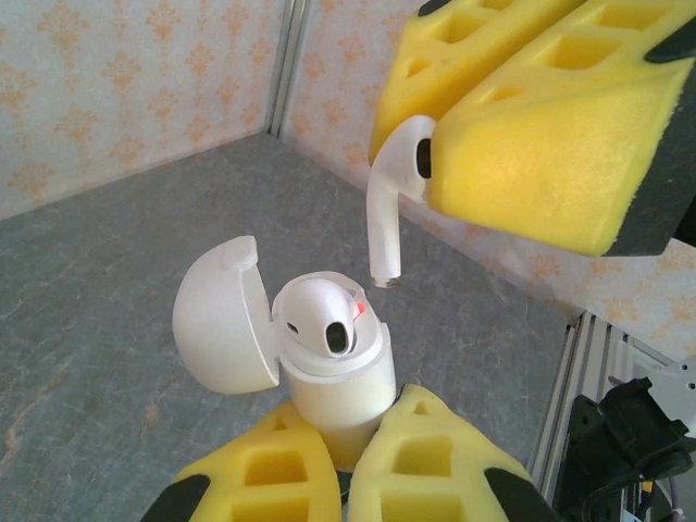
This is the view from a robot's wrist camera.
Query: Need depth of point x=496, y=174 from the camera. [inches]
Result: 3 inches
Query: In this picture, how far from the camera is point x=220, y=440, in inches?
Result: 17 inches
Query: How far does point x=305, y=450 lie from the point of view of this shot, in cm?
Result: 7 centimeters
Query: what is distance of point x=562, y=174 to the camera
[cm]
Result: 7 centimeters
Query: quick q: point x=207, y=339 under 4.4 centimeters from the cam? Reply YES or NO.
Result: NO
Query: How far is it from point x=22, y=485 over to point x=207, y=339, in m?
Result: 0.42 meters
